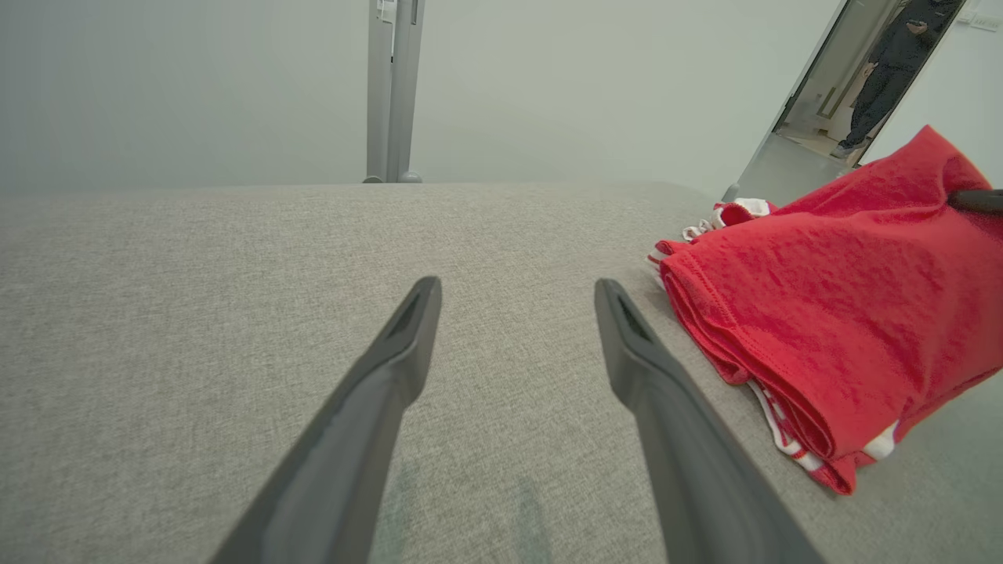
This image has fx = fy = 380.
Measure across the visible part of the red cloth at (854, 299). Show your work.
True span ≈ 16.4 cm
Endpoints: (809, 194), (910, 428)
Span in the image = √((910 - 809)² + (428 - 194)²) = 255 px
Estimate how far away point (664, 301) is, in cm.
27.2
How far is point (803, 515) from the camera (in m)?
0.168
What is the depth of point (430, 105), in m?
0.612
